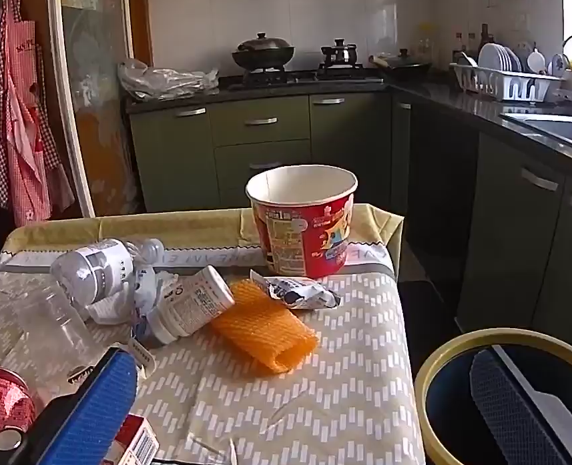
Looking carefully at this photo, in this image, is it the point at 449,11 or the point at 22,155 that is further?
the point at 449,11

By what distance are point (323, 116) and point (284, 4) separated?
2.653ft

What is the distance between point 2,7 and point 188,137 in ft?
3.56

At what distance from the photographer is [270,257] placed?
0.49m

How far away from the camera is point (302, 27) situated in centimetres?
215.2

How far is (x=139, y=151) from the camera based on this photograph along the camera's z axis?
6.303 feet

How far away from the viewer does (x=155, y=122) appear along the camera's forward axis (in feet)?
6.11

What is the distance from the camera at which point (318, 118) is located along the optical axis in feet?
6.20

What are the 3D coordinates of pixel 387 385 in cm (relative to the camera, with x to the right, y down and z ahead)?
(8.6, 13.1, 32.8)

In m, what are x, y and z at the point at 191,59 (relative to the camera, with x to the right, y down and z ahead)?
(-0.556, -1.011, 2.208)

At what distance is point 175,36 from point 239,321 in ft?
7.33

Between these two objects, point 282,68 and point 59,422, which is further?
point 282,68

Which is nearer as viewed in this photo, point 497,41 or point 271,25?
point 497,41

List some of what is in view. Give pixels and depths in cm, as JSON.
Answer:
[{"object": "big red cup", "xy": [304, 217], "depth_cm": 44.2}, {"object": "white bottle", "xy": [195, 304], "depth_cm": 37.7}, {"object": "wrapper", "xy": [298, 295], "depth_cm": 38.7}, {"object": "orange sponge", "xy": [265, 331], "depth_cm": 36.6}]

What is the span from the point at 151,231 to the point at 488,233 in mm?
885

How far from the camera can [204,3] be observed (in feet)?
6.83

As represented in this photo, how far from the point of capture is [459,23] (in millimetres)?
1846

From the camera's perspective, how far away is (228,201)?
2.07 meters
